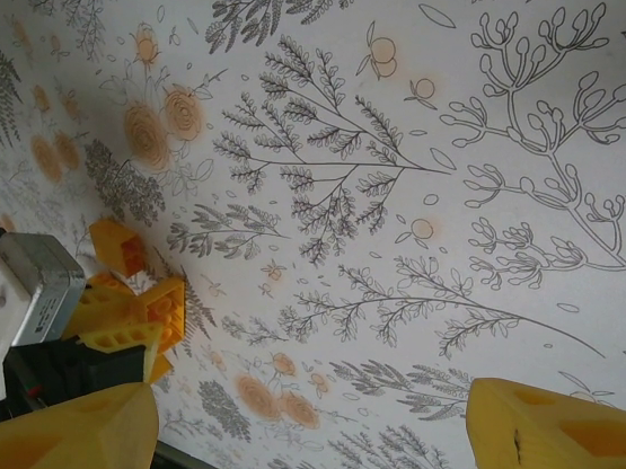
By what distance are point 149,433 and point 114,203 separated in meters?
0.259

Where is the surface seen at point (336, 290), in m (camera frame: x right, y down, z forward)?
(0.012, 0.028, 0.222)

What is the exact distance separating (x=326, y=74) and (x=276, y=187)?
2.46 inches

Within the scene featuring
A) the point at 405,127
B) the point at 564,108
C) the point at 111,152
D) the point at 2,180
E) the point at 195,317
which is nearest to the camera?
the point at 564,108

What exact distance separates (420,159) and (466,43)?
0.043 m

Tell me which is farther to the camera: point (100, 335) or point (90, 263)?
point (90, 263)

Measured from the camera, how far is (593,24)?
11.9cm

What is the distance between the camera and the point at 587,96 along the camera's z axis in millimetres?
127

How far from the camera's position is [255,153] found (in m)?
0.213

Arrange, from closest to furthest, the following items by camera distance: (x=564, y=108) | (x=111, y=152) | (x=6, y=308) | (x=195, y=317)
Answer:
(x=564, y=108), (x=6, y=308), (x=111, y=152), (x=195, y=317)

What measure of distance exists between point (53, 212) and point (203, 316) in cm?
18.8

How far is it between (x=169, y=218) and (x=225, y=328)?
0.276 ft

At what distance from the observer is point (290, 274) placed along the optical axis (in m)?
0.237

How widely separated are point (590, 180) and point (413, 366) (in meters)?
0.119

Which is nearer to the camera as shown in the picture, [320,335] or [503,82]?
[503,82]

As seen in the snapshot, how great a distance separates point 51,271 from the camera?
0.197 meters

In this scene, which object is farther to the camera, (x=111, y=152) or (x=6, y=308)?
(x=111, y=152)

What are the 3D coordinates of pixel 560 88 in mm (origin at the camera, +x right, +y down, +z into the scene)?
(73, -43, 130)

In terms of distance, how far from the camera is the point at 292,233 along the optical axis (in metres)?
0.222

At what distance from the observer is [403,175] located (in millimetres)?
173

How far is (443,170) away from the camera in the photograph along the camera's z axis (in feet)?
0.532

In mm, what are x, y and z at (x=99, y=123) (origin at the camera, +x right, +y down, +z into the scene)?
(-138, -72, 281)

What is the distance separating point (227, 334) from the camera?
0.994 ft
